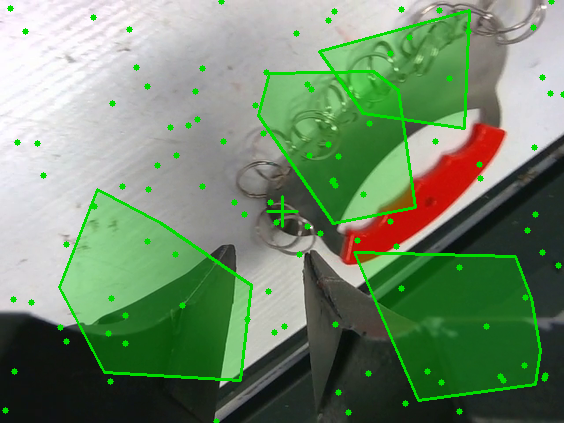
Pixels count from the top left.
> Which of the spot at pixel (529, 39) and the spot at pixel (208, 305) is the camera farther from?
The spot at pixel (529, 39)
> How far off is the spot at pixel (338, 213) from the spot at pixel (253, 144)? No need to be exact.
About 0.06 m
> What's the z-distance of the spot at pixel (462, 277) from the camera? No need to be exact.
About 0.24 m
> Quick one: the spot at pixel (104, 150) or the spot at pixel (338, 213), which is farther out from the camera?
The spot at pixel (338, 213)
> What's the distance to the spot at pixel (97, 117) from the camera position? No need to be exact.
About 0.13 m
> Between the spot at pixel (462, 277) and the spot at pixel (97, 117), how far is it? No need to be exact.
About 0.24 m
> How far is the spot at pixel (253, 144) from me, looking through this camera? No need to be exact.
About 0.16 m
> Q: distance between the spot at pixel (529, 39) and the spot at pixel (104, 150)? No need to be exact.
About 0.22 m
